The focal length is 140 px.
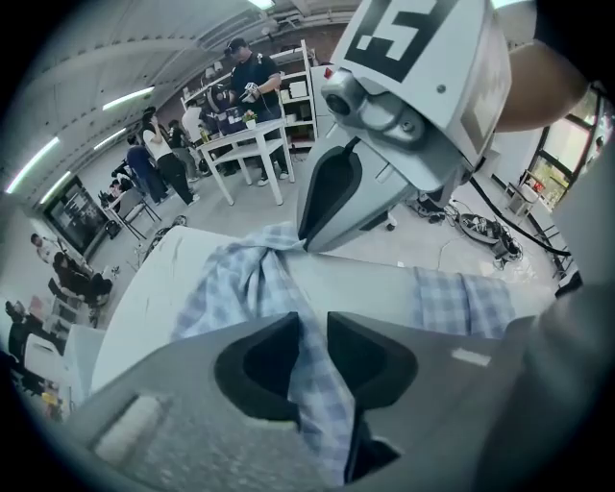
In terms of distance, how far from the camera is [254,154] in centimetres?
119.7

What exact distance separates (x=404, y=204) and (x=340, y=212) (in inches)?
61.41

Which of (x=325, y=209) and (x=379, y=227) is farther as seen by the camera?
(x=379, y=227)

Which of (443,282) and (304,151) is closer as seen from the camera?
(443,282)

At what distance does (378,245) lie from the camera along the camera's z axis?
3.469 ft

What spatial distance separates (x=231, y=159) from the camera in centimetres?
126.5

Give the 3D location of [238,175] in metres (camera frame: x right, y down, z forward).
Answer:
(-1.266, -1.153, 2.276)

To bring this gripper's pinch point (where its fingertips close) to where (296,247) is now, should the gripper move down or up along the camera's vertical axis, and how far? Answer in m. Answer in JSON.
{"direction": "up", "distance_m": 0.047}

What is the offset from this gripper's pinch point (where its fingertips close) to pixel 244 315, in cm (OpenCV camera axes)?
(-6.7, 1.3, 0.4)

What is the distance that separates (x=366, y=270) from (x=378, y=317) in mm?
44

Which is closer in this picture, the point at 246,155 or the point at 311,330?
the point at 311,330

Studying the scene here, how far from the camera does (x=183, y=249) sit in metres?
0.183

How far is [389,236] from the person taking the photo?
1.090 meters

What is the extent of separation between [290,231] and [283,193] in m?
1.634

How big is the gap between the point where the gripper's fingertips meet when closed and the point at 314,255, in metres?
0.054

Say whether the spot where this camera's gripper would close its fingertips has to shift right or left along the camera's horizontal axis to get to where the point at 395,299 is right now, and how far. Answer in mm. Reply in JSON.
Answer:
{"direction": "right", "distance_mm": 65}

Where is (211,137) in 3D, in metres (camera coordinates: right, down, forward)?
(-1.010, -1.053, 1.124)

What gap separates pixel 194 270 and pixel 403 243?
1.243 metres

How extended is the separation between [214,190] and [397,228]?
2.625 m

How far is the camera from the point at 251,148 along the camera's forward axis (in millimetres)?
1298

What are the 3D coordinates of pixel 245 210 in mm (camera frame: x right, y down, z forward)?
(-745, -341, 1559)

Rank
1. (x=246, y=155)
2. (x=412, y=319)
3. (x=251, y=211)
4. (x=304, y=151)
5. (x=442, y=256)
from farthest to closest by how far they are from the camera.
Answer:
(x=304, y=151), (x=251, y=211), (x=246, y=155), (x=442, y=256), (x=412, y=319)

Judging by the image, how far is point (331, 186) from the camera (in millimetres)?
133

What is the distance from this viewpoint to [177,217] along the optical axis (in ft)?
5.356

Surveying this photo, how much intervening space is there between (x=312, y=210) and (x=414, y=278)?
0.384ft

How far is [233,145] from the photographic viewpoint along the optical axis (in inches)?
59.19

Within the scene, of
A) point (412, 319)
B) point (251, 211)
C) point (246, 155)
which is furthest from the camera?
point (251, 211)
